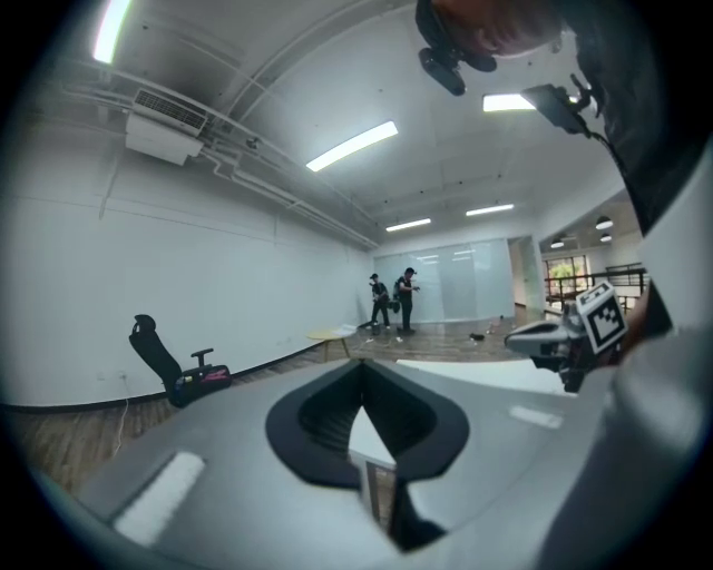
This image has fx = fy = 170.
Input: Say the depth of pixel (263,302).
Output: approx. 2.372m
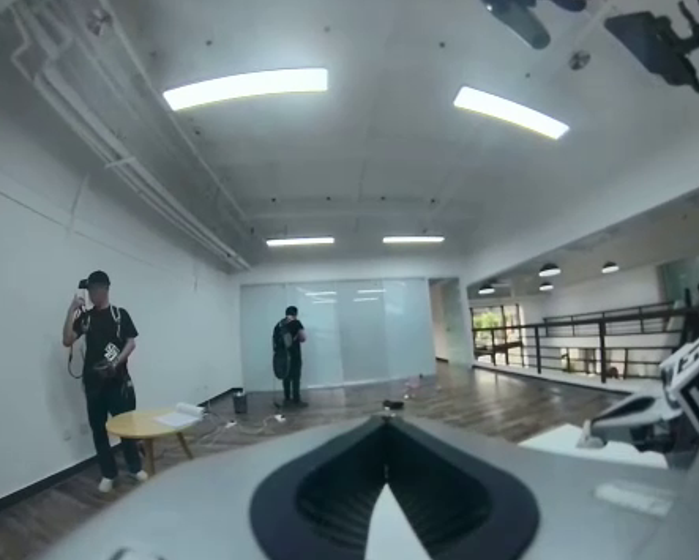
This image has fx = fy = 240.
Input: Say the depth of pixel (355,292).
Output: approx. 5.076m
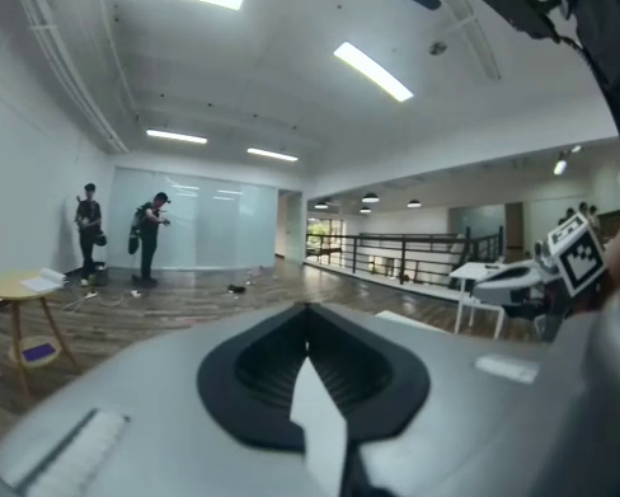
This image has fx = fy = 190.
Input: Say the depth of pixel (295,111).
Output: approx. 3.352m
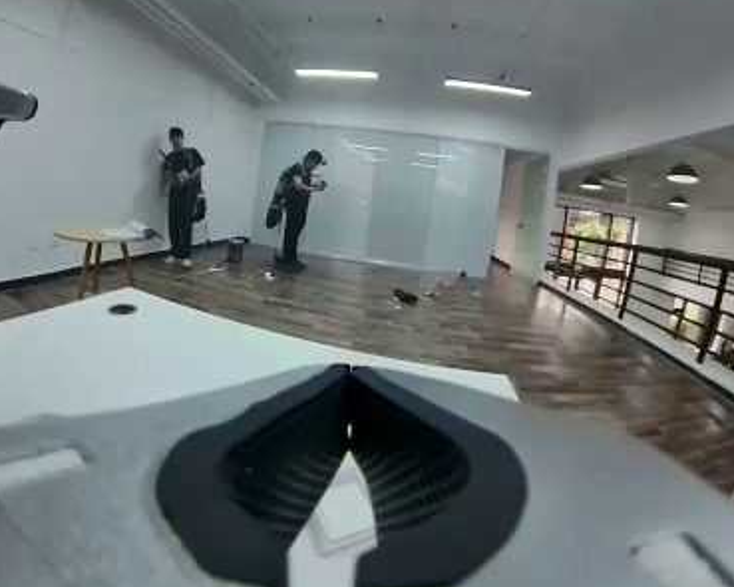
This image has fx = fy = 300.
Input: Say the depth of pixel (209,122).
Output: approx. 3.404m
